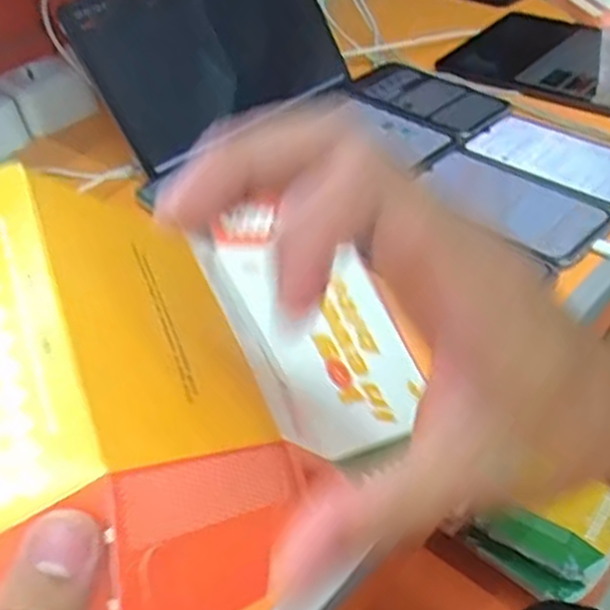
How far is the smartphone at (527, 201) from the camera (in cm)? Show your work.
Edges: (422, 173), (590, 242)
Real span parallel to the image plane ≈ 14.7 cm
Span in pixels = √((590 - 422)² + (242 - 173)²) = 182 px
Focal length ≈ 770 px
Depth = focal length · real span / span in pixels = 770 · 14.7 / 182 = 62.2 cm
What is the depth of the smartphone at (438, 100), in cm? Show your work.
Edges: (365, 75), (488, 121)
Real span parallel to the image plane ≈ 13.3 cm
Span in pixels = √((488 - 365)² + (121 - 75)²) = 131 px
Depth = focal length · real span / span in pixels = 770 · 13.3 / 131 = 78.2 cm
